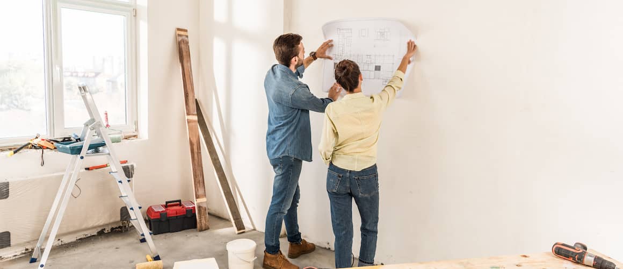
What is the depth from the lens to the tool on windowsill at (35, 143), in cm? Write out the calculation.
Edge pixels: (7, 154), (54, 146)
Actual size across the view: about 35.1 cm
Size in pixels = sqrt((54 - 7)^2 + (154 - 146)^2) = 48 px
Focal length: about 440 px
Distance from the camera = focal length * actual size / size in pixels = 440 * 35.1 / 48 = 321.8 cm
